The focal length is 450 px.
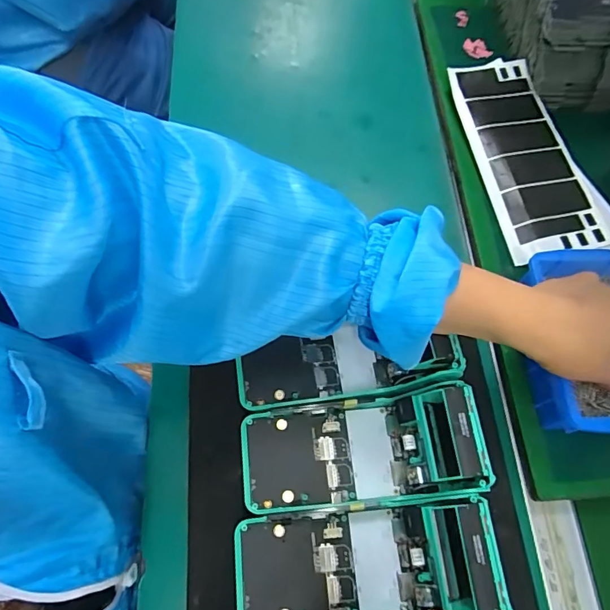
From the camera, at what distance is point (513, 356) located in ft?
1.293

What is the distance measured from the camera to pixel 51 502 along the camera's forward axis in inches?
8.47

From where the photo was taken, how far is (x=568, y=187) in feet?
1.520

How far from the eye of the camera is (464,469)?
29.3 centimetres

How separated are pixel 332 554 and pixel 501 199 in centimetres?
36.1

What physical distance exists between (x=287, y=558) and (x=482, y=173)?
404 mm

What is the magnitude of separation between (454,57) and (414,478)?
490mm

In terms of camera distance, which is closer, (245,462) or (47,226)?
(47,226)

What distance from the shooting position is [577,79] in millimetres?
501

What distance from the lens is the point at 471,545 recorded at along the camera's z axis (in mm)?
273

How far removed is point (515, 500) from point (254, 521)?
0.210 metres

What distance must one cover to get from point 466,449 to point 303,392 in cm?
12.8

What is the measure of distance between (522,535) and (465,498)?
0.326 feet

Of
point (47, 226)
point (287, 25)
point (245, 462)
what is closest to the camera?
point (47, 226)

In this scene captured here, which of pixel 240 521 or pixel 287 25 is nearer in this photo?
pixel 240 521

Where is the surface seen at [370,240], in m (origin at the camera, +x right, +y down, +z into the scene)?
(0.041, -0.040, 0.291)

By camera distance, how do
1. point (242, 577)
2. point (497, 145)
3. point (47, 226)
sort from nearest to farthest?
point (47, 226), point (242, 577), point (497, 145)

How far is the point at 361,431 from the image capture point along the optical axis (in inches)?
13.90

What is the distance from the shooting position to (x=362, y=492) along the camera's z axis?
33.1 centimetres

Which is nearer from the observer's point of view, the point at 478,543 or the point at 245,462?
the point at 478,543

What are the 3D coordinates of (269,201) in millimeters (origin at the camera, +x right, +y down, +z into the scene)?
(-20, -58, 263)

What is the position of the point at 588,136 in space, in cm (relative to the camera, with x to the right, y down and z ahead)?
(31.8, -18.7, 52.5)

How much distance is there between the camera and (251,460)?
335 millimetres
